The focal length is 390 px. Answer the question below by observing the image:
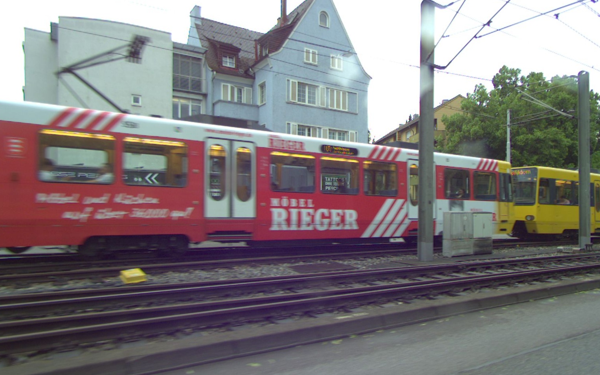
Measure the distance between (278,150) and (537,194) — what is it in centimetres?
1518

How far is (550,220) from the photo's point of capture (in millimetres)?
18475

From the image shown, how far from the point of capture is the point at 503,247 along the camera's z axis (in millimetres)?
14827

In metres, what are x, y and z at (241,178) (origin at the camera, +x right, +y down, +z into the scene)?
(-2.00, -0.29, 13.16)

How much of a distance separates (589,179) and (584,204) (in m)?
4.78

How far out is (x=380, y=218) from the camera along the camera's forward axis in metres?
13.0

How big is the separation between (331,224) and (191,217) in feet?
14.4

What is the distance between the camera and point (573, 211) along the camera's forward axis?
19.5 meters

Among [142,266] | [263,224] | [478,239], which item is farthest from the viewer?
[478,239]

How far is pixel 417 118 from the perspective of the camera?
11.5 meters

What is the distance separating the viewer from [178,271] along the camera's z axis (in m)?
7.97

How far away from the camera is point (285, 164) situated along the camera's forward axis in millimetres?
11248

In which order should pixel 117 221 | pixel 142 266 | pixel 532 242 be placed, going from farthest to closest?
pixel 532 242 > pixel 117 221 > pixel 142 266

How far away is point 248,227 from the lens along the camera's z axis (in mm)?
11151

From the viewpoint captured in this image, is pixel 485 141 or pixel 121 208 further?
pixel 485 141

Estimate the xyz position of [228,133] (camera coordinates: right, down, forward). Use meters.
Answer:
(-1.93, -1.39, 10.40)

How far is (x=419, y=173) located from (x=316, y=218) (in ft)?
10.8

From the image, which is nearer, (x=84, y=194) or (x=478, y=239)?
(x=84, y=194)

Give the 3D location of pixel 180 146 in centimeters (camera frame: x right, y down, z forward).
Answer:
(-376, -124, 1210)

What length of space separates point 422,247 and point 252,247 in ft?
17.6

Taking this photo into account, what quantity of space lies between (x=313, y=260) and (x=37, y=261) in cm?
640

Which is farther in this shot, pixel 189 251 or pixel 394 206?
pixel 394 206

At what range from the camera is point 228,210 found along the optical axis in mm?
10217
